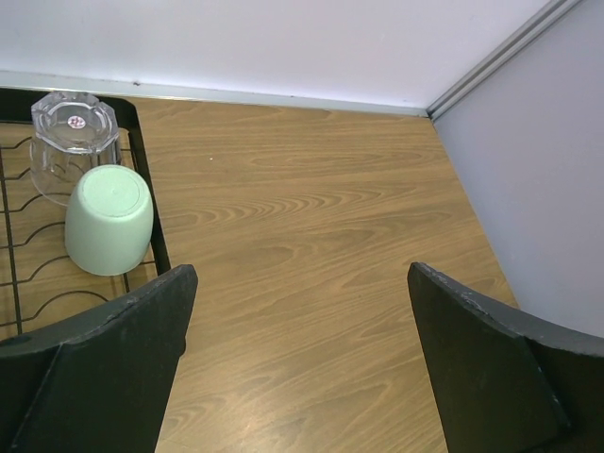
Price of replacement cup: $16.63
What's the camera's distance to the point at 142,414? (Unit: cm)
Answer: 10.2 centimeters or so.
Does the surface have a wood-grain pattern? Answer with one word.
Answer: Yes
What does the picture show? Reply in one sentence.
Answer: The picture shows a gripper's view of a wood-grain surface with two upturned cups on a dark rack at the left.
Please report the distance between the lens and the tumbler at 109,219. (Unit: cm)
Answer: Roughly 28.9 centimeters from the viewpoint.
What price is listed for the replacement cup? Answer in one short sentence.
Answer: The replacement cup is listed at $16.63.
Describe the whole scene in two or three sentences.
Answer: A wood-grain surface is bordered by a plain white panel at the back and a greyish one on the right. On the left, a clear glass and a pale green cup sit upside down on a dark wire rack. Two dark gripper fingers reach in from the bottom of the view.
